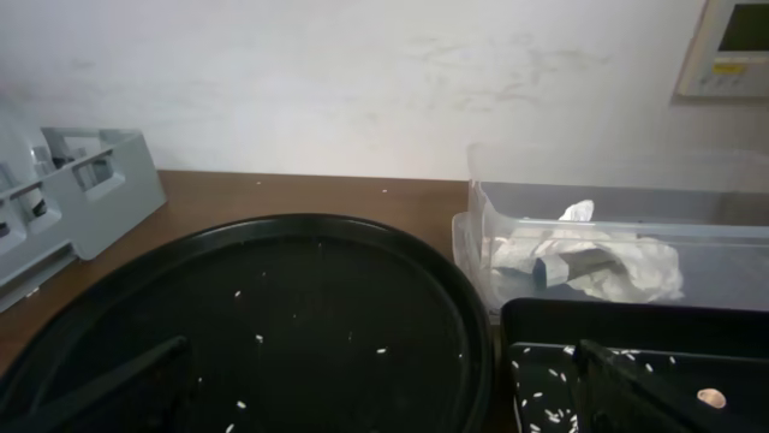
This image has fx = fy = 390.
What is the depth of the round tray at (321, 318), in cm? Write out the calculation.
True size ≈ 36.2 cm
Edges: (49, 323), (487, 323)
Size in pixels = 487 − 49 = 438 px
Depth = focal length × true size / size in pixels = 390 × 36.2 / 438 = 32.2 cm
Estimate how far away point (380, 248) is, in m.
0.441
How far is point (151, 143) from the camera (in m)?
0.649
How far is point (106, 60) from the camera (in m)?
0.591
